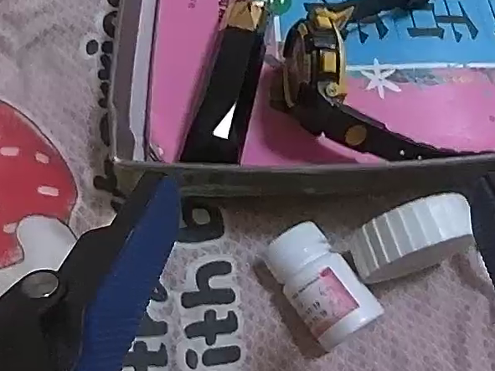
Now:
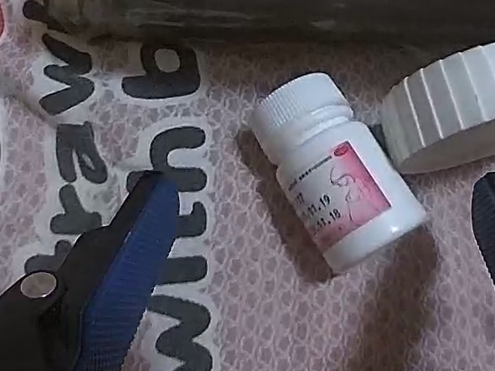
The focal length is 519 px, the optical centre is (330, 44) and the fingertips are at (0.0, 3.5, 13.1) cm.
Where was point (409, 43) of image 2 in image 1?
[370, 194]
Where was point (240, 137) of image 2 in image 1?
[255, 266]
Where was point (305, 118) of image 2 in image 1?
[300, 253]
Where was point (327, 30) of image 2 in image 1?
[311, 193]
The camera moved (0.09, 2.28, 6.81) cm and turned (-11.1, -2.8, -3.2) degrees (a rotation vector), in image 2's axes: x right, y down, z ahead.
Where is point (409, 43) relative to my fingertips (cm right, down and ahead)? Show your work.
Same point in image 1: (370, 194)
Lens distortion: too large to triangulate
Estimated depth ≈ 14.8 cm
Right of the camera = (x − centre x) × depth / focal length = (409 − 330) × 14.8 / 519 = 2.3 cm
Down from the camera = (y − centre y) × depth / focal length = (43 − 44) × 14.8 / 519 = 0.0 cm
From the fingertips = (right, down, depth) − fingertips = (2.3, 0.0, 14.8) − (0.0, 3.5, 13.1) = (2.3, -3.5, 1.7) cm
Between the fingers? no
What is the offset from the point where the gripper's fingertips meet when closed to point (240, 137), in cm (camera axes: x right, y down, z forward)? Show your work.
Same point in image 1: (255, 266)
Lens distortion: too large to triangulate
Estimated depth ≈ 13.6 cm
Right of the camera = (x − centre x) × depth / focal length = (240 − 330) × 13.6 / 519 = -2.4 cm
Down from the camera = (y − centre y) × depth / focal length = (137 − 44) × 13.6 / 519 = 2.4 cm
From the fingertips = (right, down, depth) − fingertips = (-2.4, 2.4, 13.6) − (0.0, 3.5, 13.1) = (-2.4, -1.1, 0.5) cm
Between the fingers? maybe
